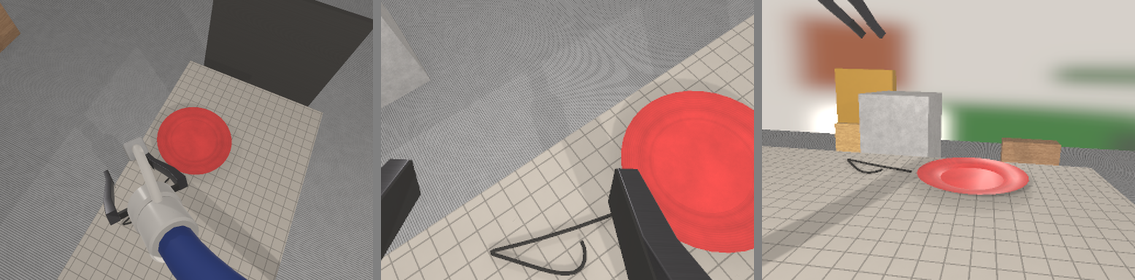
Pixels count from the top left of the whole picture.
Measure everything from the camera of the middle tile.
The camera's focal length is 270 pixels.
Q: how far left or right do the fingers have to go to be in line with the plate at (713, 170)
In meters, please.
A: right 0.254 meters
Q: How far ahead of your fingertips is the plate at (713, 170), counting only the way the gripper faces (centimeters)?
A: 24.0 centimeters
